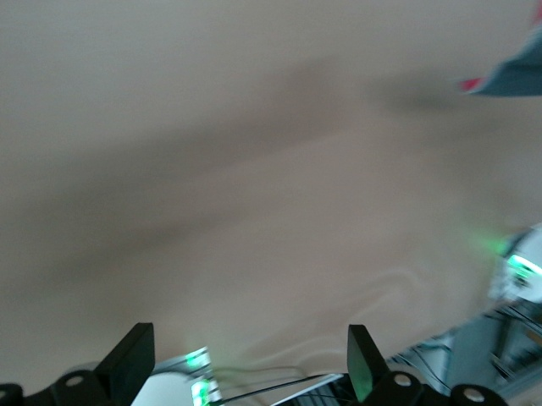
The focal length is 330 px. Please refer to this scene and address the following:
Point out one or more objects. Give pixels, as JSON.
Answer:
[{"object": "towel", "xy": [508, 76]}]

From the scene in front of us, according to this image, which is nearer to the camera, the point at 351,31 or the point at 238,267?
the point at 351,31

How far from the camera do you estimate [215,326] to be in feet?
2.188

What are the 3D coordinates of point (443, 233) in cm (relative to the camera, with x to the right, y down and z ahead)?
(42.2, 6.6, 81.3)

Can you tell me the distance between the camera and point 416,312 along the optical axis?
2.971 ft

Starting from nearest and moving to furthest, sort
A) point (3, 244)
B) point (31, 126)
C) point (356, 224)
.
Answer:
point (31, 126) → point (3, 244) → point (356, 224)

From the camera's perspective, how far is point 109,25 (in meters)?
0.412

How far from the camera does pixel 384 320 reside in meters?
0.866

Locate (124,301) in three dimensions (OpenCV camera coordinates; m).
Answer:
(-0.262, 0.166, 0.571)

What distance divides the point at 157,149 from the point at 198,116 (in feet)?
0.259

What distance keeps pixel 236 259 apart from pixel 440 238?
20.73 inches

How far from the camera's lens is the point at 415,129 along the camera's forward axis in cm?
65.4

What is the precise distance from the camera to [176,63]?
1.498ft

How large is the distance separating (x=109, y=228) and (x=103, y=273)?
0.272ft

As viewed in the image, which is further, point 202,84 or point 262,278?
point 262,278

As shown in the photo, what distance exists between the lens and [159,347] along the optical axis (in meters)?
0.637

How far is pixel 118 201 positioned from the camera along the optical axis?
1.644 ft

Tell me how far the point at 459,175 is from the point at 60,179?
788mm
